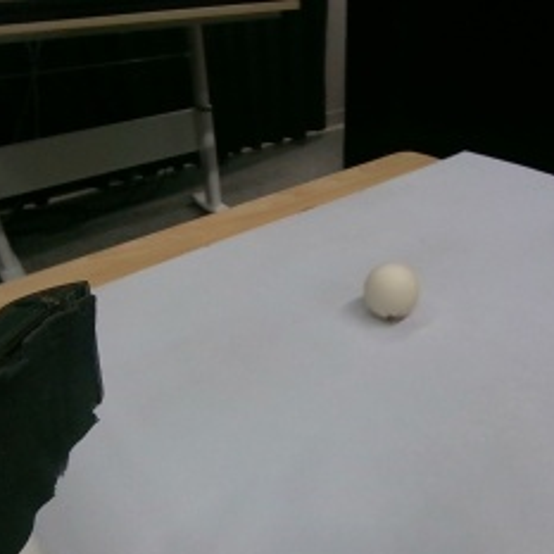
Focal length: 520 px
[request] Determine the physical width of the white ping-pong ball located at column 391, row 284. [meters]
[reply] 0.036 m.
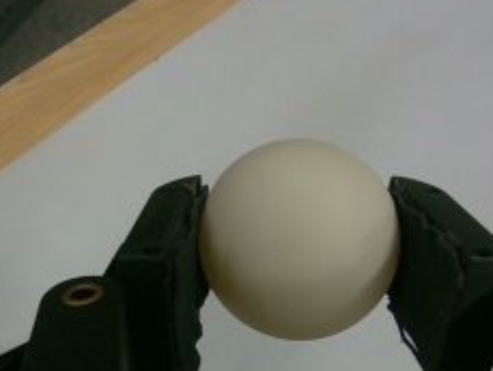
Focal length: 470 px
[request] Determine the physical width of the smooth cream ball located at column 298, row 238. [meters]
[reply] 0.039 m.
